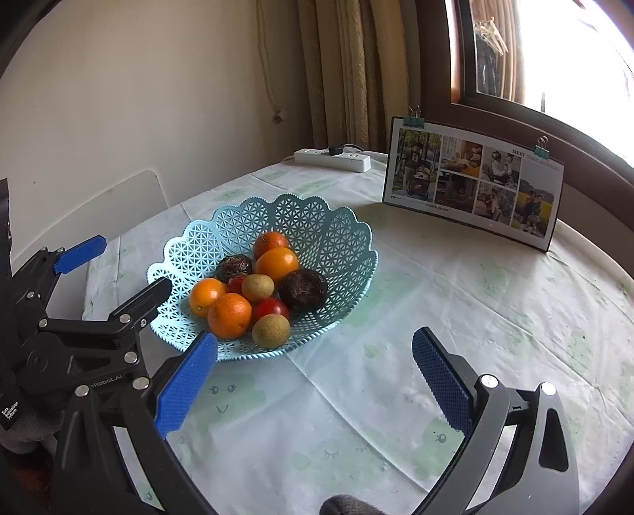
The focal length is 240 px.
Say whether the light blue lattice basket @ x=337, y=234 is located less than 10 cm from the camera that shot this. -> no
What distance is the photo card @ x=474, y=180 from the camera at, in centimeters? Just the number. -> 28.9
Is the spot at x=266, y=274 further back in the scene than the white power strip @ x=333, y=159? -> no
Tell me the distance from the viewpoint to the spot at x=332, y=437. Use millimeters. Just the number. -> 134
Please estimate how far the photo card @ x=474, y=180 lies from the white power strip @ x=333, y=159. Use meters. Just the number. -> 0.313
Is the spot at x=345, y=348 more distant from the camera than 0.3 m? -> no
